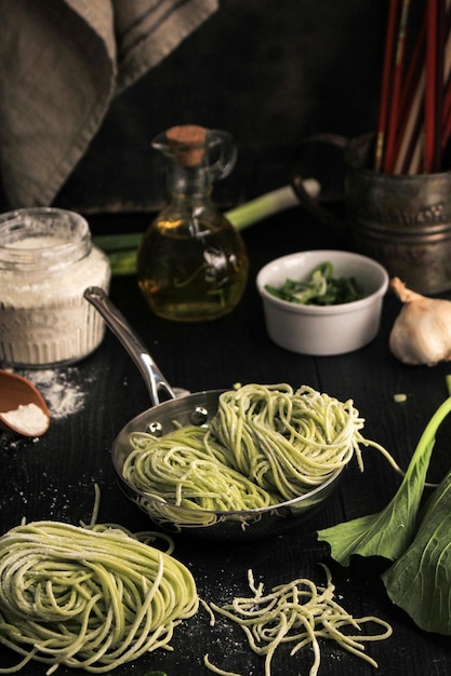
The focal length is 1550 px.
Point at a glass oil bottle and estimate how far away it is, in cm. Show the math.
Pixel: (191, 231)
Edges: (189, 320), (196, 125)
Size in pixels = sqrt((196 - 189)^2 + (320 - 125)^2) = 195 px
True size ≈ 14.3 cm
Distance from the camera = focal length * true size / size in pixels = 1550 * 14.3 / 195 = 113.7 cm
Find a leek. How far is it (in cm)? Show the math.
Pixel: (236, 215)
Edges: (106, 254), (318, 189)
Size in pixels = sqrt((318 - 106)^2 + (254 - 189)^2) = 222 px
True size ≈ 18.1 cm
Distance from the camera = focal length * true size / size in pixels = 1550 * 18.1 / 222 = 126.4 cm
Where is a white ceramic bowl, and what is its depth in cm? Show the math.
Pixel: (323, 318)
Edges: (263, 308), (382, 299)
Size in pixels = sqrt((382 - 263)^2 + (308 - 299)^2) = 119 px
True size ≈ 8.6 cm
Distance from the camera = focal length * true size / size in pixels = 1550 * 8.6 / 119 = 112.0 cm
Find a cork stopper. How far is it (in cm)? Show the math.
Pixel: (187, 144)
Edges: (181, 124), (195, 165)
Size in pixels = sqrt((195 - 181)^2 + (165 - 124)^2) = 43 px
True size ≈ 3.1 cm
Distance from the camera = focal length * true size / size in pixels = 1550 * 3.1 / 43 = 111.7 cm
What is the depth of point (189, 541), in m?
0.935
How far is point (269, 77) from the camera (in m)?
1.280
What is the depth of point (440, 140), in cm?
115.7
